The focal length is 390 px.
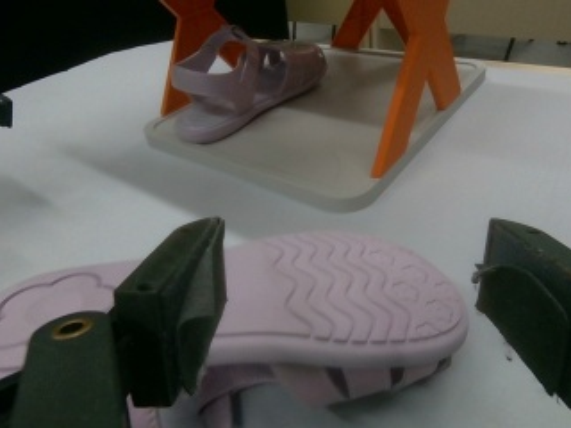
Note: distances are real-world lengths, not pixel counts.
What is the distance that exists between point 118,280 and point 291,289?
63 millimetres

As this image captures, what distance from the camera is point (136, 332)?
0.066 meters

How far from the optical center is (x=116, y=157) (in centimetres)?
35.9

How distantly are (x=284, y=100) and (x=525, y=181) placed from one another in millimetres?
225

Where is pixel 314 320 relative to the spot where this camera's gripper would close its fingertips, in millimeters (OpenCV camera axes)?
(-8, 30, 22)

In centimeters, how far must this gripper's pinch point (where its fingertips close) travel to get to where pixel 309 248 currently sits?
5.3

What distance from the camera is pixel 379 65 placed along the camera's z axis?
41.6cm

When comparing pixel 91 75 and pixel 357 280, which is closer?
pixel 357 280

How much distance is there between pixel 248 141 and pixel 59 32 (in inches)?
27.68

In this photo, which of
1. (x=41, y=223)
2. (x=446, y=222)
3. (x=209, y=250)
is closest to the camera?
(x=209, y=250)

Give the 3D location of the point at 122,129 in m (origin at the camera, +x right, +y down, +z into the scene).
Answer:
(-0.163, -0.086, 0.405)

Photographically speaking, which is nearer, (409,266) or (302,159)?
(409,266)

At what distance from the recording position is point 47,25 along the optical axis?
0.790 m

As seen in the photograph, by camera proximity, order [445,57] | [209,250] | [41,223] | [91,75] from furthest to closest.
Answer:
[91,75] → [41,223] → [445,57] → [209,250]

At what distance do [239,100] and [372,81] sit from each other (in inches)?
5.74

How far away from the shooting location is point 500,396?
14.9cm

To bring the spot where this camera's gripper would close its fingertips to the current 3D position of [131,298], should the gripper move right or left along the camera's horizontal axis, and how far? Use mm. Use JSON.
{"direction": "left", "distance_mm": 43}

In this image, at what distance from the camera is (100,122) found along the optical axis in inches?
16.86

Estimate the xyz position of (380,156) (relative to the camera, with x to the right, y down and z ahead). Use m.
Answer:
(0.063, -0.038, 0.250)

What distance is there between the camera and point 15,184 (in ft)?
1.148

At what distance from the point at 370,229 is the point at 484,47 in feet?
7.782

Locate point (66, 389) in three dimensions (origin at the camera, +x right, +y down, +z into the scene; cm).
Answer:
(-2.8, 2.2, 5.2)

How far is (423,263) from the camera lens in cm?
16.9

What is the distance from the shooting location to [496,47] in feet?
6.844

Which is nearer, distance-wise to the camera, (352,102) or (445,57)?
(445,57)

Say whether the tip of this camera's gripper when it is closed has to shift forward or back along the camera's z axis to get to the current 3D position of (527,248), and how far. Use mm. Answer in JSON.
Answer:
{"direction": "back", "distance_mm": 34}

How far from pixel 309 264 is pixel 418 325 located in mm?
47
